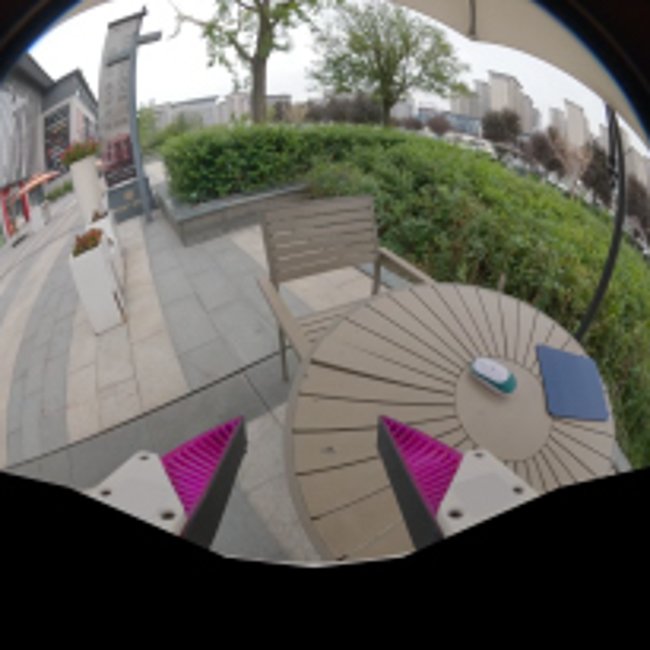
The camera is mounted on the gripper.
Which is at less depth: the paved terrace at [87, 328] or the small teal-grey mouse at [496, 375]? small teal-grey mouse
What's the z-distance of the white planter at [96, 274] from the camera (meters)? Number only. 1.392
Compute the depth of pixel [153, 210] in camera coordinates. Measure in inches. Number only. 141.5
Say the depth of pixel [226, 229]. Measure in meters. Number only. 2.792
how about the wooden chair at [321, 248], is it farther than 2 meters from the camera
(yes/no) no
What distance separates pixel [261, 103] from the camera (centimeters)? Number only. 319.7
